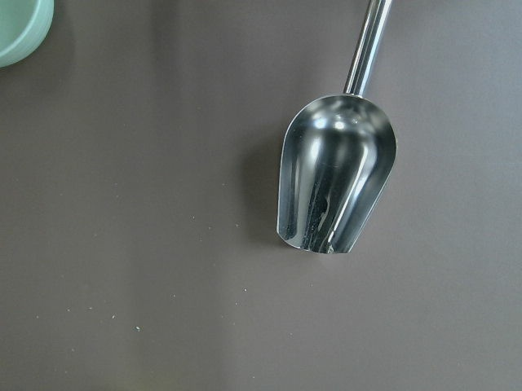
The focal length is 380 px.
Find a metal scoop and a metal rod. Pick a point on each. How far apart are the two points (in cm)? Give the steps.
Metal scoop: at (338, 158), depth ≈ 34.4 cm
Metal rod: at (357, 69), depth ≈ 31.9 cm
Offset across the image ≈ 7.4 cm
Depth offset = 34.4 - 31.9 = 2.5 cm
Straight-line distance = sqrt(offset across the image^2 + depth offset^2) = sqrt(7.4^2 + 2.5^2) = 7.8 cm
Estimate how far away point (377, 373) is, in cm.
36.8
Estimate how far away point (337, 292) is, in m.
0.368
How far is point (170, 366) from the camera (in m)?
0.374
